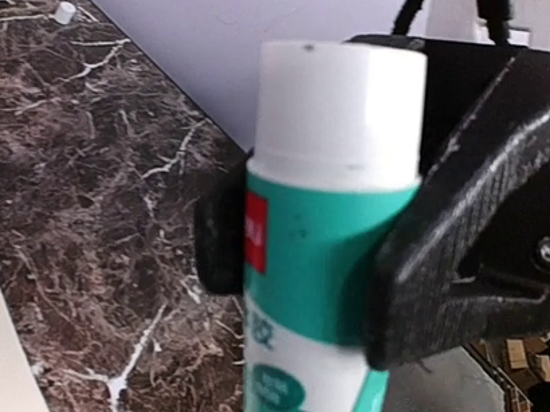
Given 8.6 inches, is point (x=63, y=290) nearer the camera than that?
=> No
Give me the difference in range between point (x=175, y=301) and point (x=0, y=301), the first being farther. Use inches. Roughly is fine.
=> Approximately 5 inches
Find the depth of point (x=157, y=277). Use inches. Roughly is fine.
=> Approximately 17 inches
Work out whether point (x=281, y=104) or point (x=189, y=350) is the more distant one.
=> Point (x=189, y=350)
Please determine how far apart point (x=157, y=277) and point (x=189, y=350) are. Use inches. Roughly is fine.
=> Approximately 3 inches
